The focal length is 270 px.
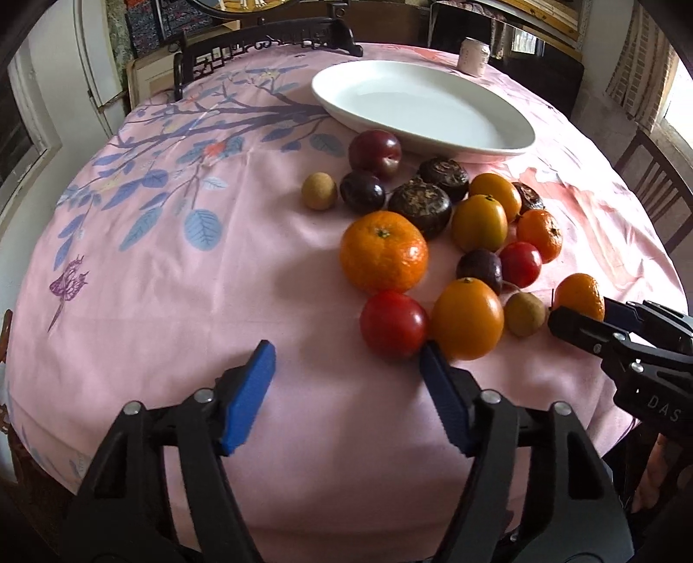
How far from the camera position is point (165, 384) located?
0.107 m

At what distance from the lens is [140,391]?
0.102 meters

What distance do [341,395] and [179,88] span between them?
1.742ft

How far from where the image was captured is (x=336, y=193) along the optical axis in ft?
0.535

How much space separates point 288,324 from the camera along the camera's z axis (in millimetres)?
130

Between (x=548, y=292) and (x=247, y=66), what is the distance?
1.960ft

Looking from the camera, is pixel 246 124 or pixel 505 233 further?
pixel 246 124

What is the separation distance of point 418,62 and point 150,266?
59.2cm

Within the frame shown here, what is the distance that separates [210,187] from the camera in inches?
7.20

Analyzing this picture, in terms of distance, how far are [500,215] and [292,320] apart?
0.434 ft

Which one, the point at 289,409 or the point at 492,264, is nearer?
the point at 289,409

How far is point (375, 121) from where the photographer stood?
0.174 meters

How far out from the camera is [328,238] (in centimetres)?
15.9

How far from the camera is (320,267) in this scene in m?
0.148

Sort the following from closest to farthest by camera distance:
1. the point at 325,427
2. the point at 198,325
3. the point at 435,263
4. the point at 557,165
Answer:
the point at 325,427 → the point at 198,325 → the point at 435,263 → the point at 557,165

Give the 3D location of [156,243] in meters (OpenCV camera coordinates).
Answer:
(-0.136, -0.023, 0.154)

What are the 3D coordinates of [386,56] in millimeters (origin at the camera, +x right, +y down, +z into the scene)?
(87, -478, 432)
